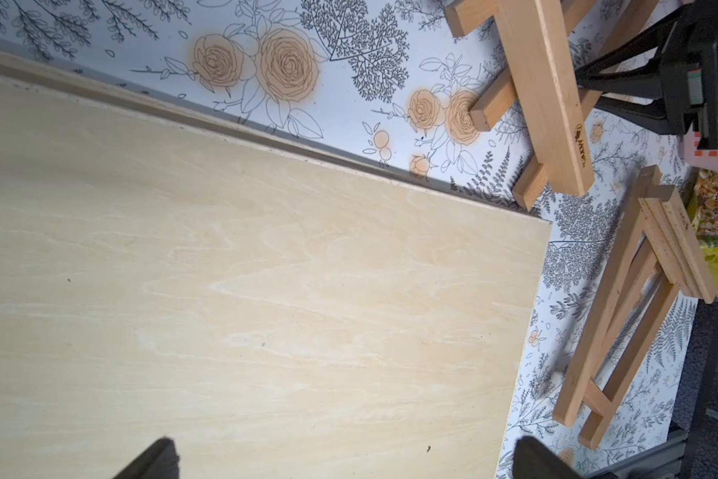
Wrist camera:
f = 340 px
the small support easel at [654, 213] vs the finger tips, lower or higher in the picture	higher
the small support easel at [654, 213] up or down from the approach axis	down
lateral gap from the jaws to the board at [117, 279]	11.8 cm to the left
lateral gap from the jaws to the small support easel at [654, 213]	32.9 cm to the right
